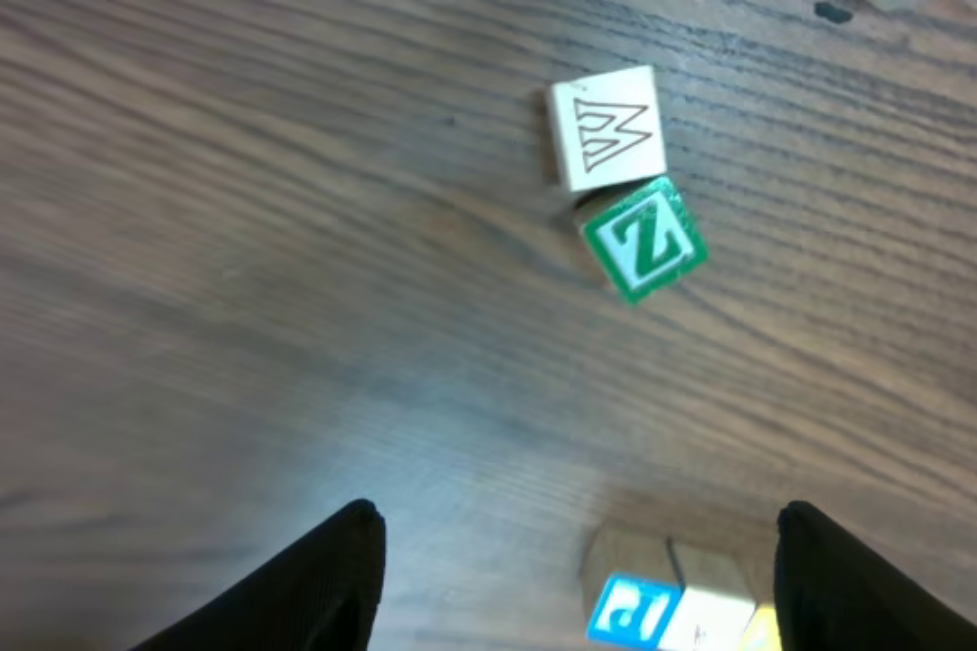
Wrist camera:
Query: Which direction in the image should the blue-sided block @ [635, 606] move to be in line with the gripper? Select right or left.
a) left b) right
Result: a
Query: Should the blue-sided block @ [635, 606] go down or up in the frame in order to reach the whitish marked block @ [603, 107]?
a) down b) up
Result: b
